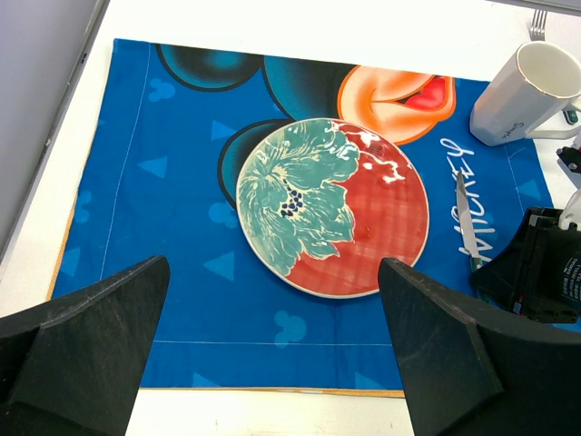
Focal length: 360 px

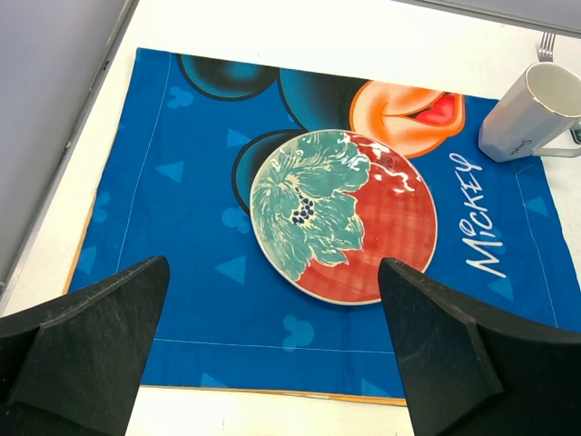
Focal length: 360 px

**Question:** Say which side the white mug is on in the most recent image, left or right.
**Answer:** Right.

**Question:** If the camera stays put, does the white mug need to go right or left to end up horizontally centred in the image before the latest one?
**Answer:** Left.

